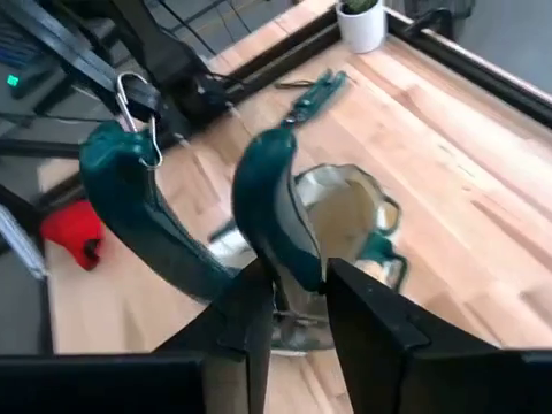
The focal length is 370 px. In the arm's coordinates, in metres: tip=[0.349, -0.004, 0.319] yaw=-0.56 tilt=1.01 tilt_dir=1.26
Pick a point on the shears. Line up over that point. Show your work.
Shears: at (280, 259)
Spot straight below the gripper: (305, 269)
Offset right in the picture ≈ -0.001 m
Offset up in the picture ≈ -0.004 m
Picture right, in the arm's axes = (cos(yaw), sin(yaw)) = (cos(-0.56), sin(-0.56)) = (0.847, -0.531)
Picture up, in the arm's axes = (-sin(yaw), cos(yaw)) = (0.531, 0.847)
Move = offset right × picture right + offset up × picture up = -0.001 × (0.847, -0.531) + (-0.004) × (0.531, 0.847) = (-0.003, -0.003) m
Goal = tip + move = (0.349, -0.004) + (-0.003, -0.003) = (0.346, -0.007) m
Distance to move = √((-0.003)² + (-0.003)²) = 0.004 m
Lined up already (within 0.02 m)? 0.004 < 0.02, so yes
